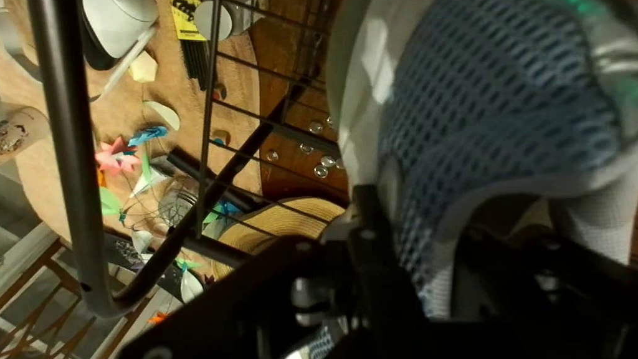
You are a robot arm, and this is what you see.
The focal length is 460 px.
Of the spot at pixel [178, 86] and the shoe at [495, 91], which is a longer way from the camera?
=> the spot at pixel [178, 86]
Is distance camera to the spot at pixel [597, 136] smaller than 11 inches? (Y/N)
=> Y
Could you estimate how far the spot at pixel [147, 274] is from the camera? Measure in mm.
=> approx. 308 millimeters
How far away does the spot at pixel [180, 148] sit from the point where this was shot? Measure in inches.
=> approx. 28.4 inches
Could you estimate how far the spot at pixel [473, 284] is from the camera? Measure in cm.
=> approx. 10.6 centimeters
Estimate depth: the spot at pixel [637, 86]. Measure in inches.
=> approx. 4.3 inches
